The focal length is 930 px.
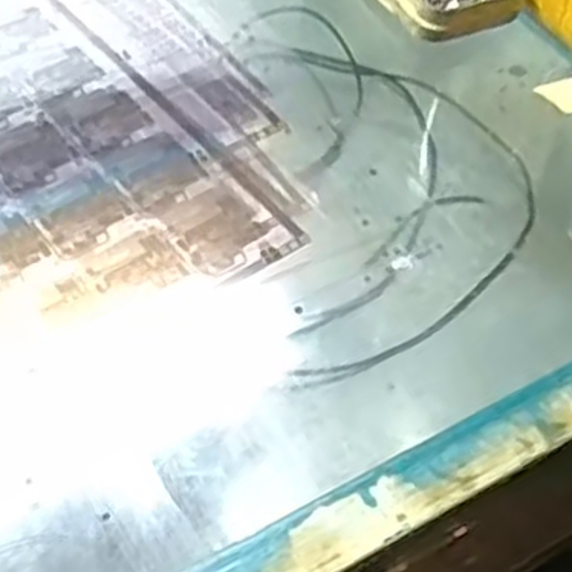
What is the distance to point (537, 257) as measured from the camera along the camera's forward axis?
593 millimetres

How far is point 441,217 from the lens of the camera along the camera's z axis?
2.028 ft

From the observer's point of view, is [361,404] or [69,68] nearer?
[69,68]

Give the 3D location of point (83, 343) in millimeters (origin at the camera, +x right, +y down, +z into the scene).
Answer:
(-69, 20, 315)

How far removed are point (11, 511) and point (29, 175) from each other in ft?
0.461

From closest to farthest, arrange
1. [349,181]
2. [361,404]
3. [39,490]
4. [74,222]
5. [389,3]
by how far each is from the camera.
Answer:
[39,490] → [74,222] → [389,3] → [361,404] → [349,181]

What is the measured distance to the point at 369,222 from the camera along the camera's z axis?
23.96 inches

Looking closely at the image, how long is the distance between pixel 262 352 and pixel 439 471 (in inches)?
2.88

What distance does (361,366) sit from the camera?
52.1 centimetres

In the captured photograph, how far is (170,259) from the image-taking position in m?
0.343

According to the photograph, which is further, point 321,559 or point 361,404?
point 361,404

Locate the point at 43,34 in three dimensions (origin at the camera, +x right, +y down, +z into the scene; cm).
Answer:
(-11.1, -11.5, 41.8)

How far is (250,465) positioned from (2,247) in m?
0.185

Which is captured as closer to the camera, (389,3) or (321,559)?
(321,559)

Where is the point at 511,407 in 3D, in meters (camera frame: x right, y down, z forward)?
(0.078, 0.042, 0.326)

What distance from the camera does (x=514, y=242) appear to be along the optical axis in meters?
0.597

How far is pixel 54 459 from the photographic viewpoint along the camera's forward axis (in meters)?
0.288

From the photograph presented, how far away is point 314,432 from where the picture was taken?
0.489m

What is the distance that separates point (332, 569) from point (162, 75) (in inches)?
9.03

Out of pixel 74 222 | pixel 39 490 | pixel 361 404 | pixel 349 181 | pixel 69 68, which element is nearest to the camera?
pixel 39 490

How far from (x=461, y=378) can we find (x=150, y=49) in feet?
0.840

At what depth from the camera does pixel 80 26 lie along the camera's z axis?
424mm

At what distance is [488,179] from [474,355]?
14.3cm
